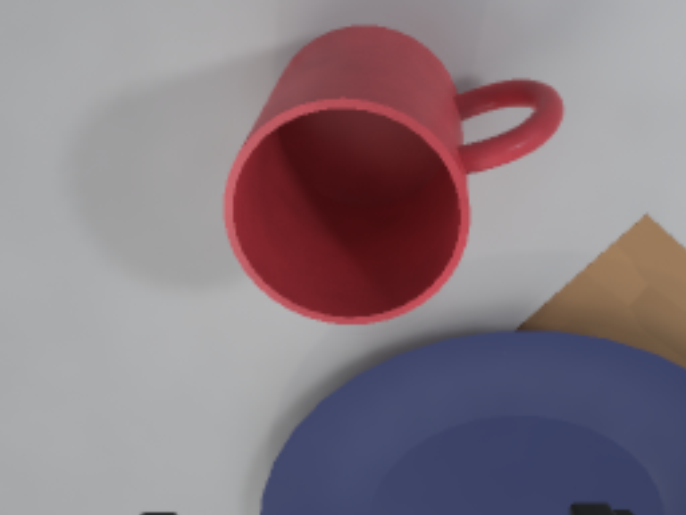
Input: Distance of the plate at x=478, y=500 from the lens in centimeters? No need to be exact.
Output: 45 centimeters
Input: Taking depth into account, what's the distance between the plate at x=478, y=500 and the mug at x=368, y=178 in centimeters? No need to be exact.
Output: 19 centimeters
Input: Find the depth of the mug at x=368, y=178. (Unit: centimeters) No need to be exact.
Output: 37 centimeters
Input: Checking: how far is the point at x=588, y=183 from my camera right now in centimeters? No need to be exact.
Output: 37 centimeters
